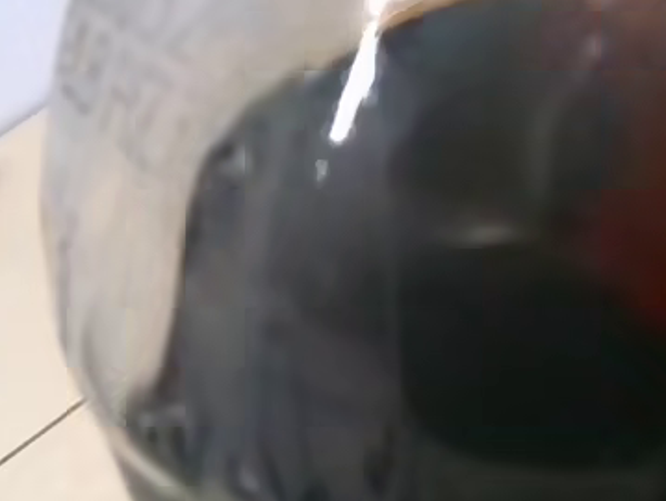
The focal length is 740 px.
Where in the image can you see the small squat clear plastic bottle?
(457, 297)

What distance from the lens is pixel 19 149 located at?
557mm

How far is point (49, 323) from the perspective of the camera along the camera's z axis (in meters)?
0.33

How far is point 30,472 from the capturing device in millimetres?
258

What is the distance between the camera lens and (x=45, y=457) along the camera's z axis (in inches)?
10.24

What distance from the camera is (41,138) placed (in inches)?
21.44

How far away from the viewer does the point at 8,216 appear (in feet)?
1.51
